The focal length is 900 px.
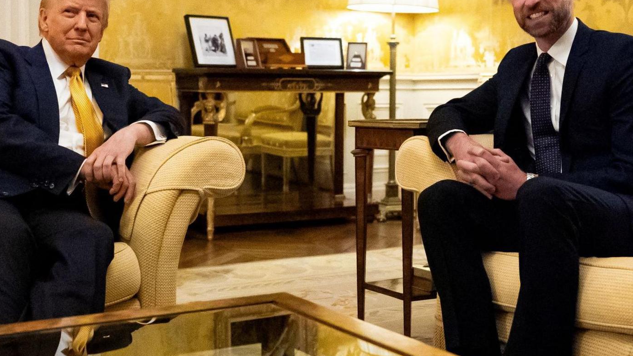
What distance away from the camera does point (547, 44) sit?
260 centimetres

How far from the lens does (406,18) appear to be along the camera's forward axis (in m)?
6.57

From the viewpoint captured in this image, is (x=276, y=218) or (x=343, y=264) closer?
(x=343, y=264)

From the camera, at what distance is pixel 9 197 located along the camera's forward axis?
255 cm

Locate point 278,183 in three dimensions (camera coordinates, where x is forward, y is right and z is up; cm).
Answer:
(591, -25, -4)

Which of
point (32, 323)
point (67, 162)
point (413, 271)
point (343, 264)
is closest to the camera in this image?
point (32, 323)

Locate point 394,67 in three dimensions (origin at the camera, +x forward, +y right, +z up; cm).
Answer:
(584, 50, 72)

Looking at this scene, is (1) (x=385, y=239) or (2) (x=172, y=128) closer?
(2) (x=172, y=128)

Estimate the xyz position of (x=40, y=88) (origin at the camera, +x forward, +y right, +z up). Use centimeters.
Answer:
(272, -83, 27)

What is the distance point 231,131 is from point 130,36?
84cm

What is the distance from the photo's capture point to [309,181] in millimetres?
6005

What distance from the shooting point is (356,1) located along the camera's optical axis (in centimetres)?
566

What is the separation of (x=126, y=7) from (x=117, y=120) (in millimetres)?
2795

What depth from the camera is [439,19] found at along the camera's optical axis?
6.37 meters

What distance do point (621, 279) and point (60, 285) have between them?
1.36 m

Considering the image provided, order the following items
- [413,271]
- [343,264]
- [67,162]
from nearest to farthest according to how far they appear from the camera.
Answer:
[67,162] → [413,271] → [343,264]

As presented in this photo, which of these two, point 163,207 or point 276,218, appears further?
point 276,218

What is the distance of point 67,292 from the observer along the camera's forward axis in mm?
2246

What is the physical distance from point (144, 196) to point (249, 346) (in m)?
0.94

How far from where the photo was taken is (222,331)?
1.79 meters

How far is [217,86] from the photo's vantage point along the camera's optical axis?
5.19m

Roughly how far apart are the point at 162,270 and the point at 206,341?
2.77ft

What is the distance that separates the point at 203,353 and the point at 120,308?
2.70 ft
